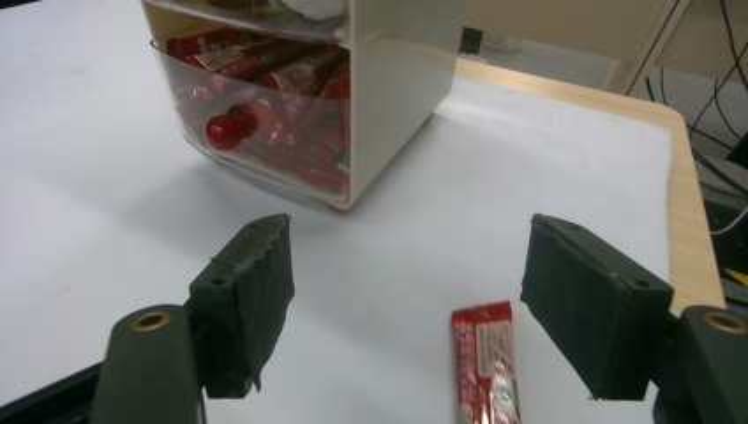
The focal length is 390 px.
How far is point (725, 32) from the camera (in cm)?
115.5
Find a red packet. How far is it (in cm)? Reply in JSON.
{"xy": [482, 322], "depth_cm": 16.9}
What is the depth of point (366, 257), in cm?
20.6
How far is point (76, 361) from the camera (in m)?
0.159
